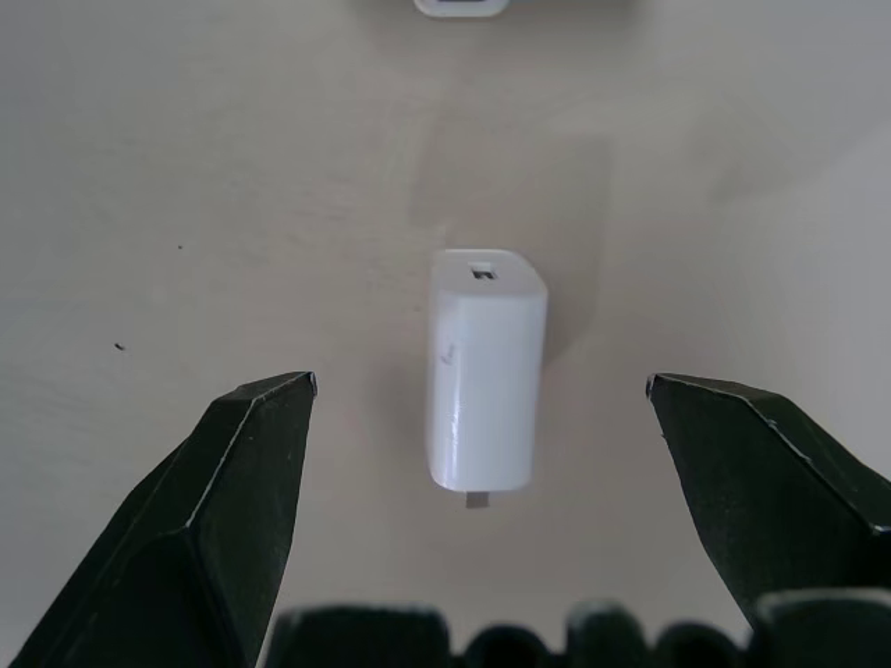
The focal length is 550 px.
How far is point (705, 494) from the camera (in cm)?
8.7
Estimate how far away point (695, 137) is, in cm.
13.7
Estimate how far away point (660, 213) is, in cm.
14.3
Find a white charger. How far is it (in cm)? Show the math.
Location: (487, 292)
Edge pixels: (427, 375), (539, 379)
Size in the image = √((539 - 427)² + (379 - 375)²) = 112 px
Physical size ≈ 2.4 cm
Distance from the camera = focal length × physical size / size in the image = 550 × 2.4 / 112 = 11.8 cm
